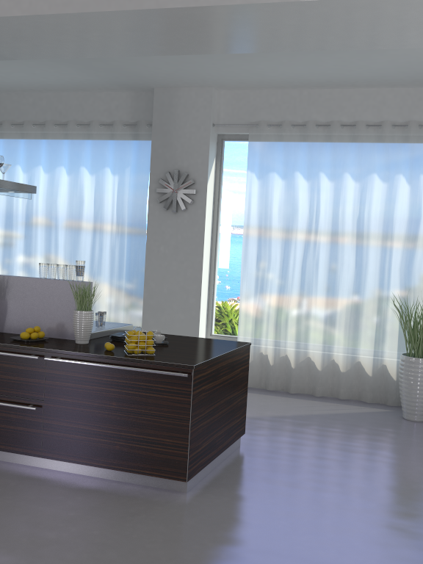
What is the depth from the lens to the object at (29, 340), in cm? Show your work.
Opposite edges: (11, 338), (48, 340)
True size across the view ≈ 27.3 cm
Size in the image = √((48 - 11)² + (340 - 338)²) = 37 px
Focal length ≈ 650 px
Distance from the camera = focal length × true size / size in the image = 650 × 27.3 / 37 = 479.6 cm
